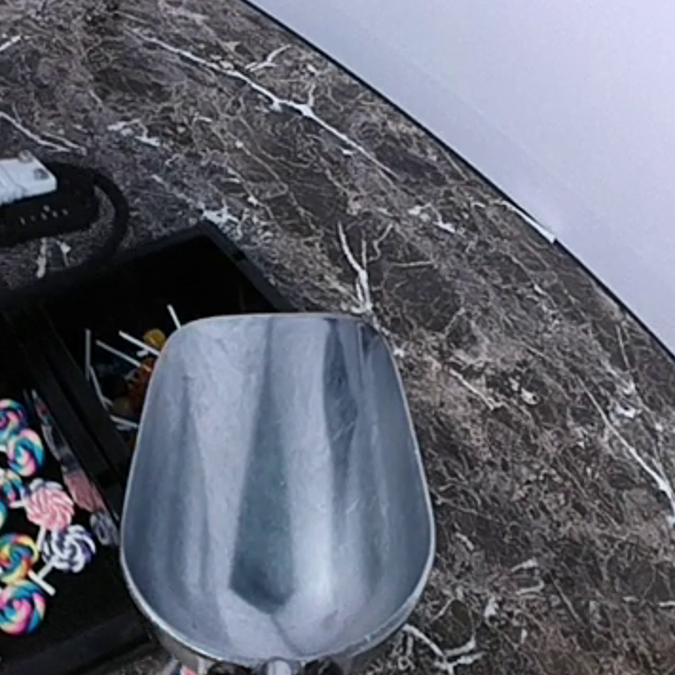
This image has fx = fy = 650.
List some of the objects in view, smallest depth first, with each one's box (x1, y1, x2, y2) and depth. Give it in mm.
- swirl lollipop: [27, 482, 76, 552]; 302 mm
- swirl lollipop: [6, 429, 44, 478]; 319 mm

